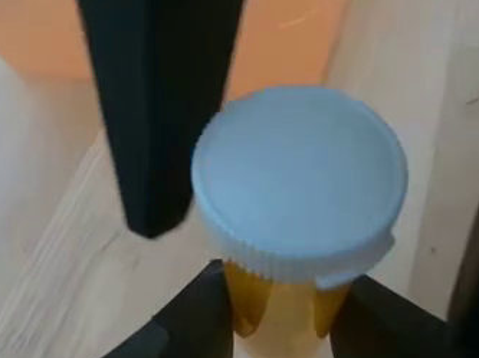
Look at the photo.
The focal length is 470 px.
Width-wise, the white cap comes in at 2.5 centimetres.
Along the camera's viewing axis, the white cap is 5.6 centimetres out.
